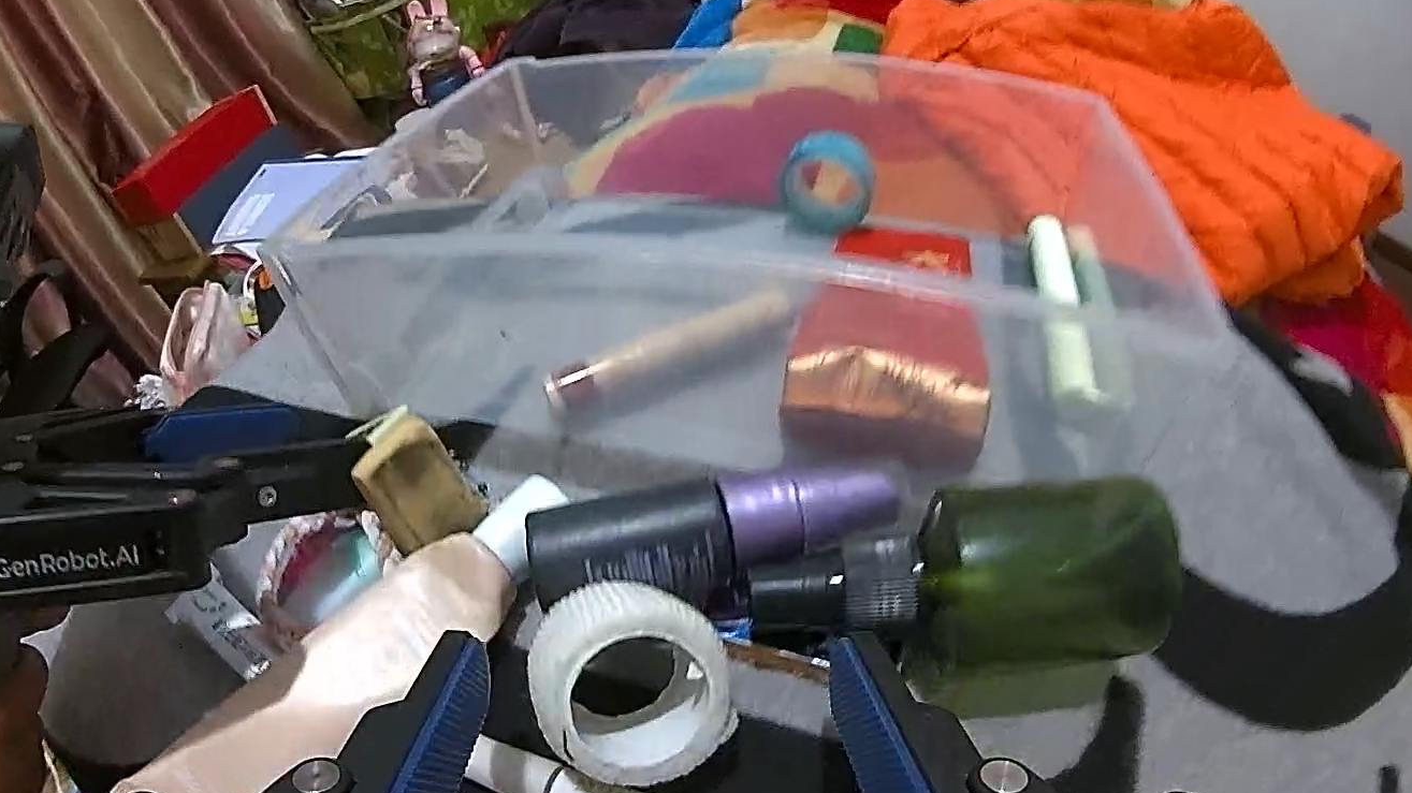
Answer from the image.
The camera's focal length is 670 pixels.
Query: Is pulling the tape roll @ (652, 745) to the right in the photo a way to move it away from the green bottle @ (1070, 571)?
A: no B: yes
Result: A
Query: Reading the image from right to left, which do you come to first, the green bottle @ (1070, 571) or the tape roll @ (652, 745)?
A: the green bottle B: the tape roll
Result: A
